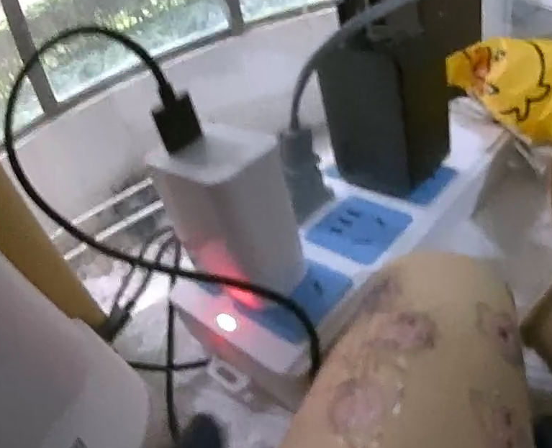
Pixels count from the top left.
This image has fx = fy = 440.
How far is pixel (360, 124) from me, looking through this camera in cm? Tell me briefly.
Roughly 17.4 cm.
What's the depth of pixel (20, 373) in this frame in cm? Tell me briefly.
Looks like 13.9 cm.
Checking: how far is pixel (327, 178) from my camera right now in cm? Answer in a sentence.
It's roughly 21.0 cm from the lens.
